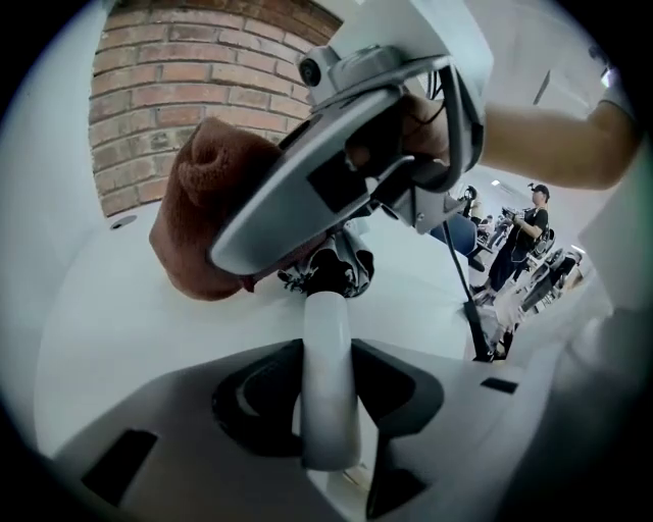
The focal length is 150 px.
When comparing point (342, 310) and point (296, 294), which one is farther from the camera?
point (296, 294)

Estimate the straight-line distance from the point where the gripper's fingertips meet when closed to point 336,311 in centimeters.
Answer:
3.5

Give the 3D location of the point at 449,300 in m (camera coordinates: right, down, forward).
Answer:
(0.194, 0.059, 0.203)

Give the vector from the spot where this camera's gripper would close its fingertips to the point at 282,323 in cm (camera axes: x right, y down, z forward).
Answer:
(-4.8, 0.2, 2.2)

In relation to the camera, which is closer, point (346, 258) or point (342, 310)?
point (342, 310)

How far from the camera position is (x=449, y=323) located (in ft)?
0.545

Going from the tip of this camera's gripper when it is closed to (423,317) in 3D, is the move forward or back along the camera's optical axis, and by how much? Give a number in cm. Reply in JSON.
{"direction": "forward", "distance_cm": 5.9}

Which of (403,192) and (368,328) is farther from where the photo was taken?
(368,328)

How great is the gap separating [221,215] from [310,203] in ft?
0.144

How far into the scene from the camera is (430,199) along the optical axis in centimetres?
10.8

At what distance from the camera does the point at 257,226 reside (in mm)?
65

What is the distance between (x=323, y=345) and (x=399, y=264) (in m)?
0.226

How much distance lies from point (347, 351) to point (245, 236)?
0.076 metres

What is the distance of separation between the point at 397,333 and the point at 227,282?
160 mm

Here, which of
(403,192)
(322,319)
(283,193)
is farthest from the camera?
(403,192)

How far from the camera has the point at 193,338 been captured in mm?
96

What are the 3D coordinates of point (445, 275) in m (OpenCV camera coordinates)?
(0.233, 0.025, 0.260)

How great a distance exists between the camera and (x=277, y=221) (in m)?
0.067

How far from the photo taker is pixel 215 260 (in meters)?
0.069

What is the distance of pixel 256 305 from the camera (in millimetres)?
140

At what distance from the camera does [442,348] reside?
13.6 centimetres

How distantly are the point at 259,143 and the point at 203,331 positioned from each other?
0.473ft

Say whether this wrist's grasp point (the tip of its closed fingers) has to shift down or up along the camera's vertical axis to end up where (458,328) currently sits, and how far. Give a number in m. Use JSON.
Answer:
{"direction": "down", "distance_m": 0.035}

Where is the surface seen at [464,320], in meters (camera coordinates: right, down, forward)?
(0.202, 0.084, 0.173)

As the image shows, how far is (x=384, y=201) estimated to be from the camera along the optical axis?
4.53 inches

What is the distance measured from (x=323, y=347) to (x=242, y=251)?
6.3cm

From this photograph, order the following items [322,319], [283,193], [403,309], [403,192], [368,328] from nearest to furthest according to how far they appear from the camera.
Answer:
[283,193] → [322,319] → [403,192] → [368,328] → [403,309]
